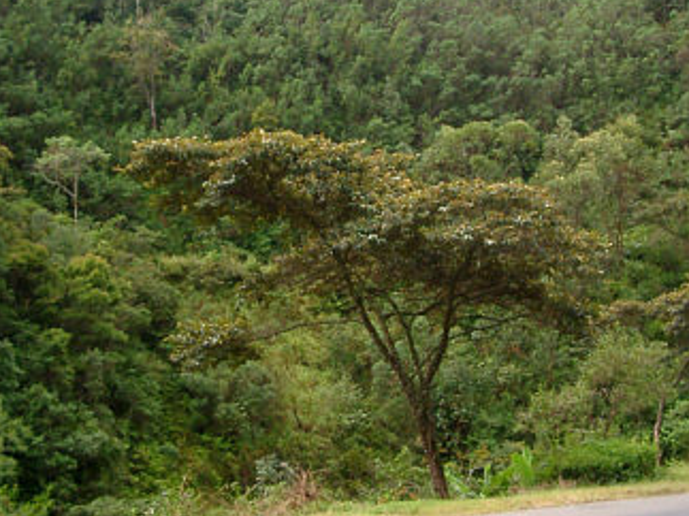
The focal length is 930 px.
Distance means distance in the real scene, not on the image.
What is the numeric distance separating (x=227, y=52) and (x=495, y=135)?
18.7 meters

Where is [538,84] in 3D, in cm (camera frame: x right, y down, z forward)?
(1244, -1114, 5897)

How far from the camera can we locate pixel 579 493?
13540 mm

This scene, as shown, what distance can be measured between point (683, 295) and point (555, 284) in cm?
668

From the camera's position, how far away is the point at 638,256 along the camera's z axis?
42450 millimetres

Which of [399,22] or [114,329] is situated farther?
[399,22]

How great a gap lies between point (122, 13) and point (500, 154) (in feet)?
91.8

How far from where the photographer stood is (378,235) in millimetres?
14930

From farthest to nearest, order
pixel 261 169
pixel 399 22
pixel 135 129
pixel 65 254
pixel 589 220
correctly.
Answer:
pixel 399 22
pixel 135 129
pixel 589 220
pixel 65 254
pixel 261 169

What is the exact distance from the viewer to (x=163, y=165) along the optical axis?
15.6m

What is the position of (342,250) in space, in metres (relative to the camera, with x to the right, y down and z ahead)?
(-0.04, -0.13, 15.60)

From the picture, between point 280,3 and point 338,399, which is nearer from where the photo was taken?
point 338,399

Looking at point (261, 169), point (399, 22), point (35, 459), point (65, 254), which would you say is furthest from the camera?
point (399, 22)

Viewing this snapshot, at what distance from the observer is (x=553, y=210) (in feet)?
51.4

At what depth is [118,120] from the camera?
179ft

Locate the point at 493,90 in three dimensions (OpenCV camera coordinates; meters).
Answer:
(9.71, -10.89, 59.86)

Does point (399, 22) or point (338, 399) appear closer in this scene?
point (338, 399)

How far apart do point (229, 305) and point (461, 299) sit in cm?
1984

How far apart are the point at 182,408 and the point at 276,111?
25363mm

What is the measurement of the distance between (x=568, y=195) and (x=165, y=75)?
26988mm

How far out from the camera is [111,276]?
3272 cm

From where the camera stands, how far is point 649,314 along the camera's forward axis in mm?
24330

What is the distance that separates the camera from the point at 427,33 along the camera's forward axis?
63.8 m
